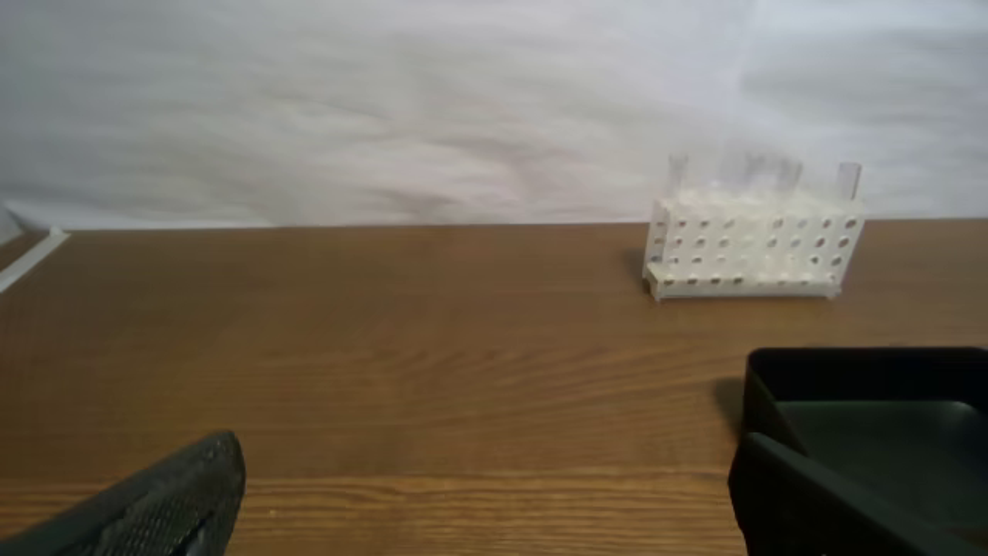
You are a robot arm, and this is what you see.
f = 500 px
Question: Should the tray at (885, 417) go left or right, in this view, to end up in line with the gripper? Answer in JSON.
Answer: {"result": "left"}

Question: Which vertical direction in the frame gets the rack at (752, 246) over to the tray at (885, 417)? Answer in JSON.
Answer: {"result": "down"}

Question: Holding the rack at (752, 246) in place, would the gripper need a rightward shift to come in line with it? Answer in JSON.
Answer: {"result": true}

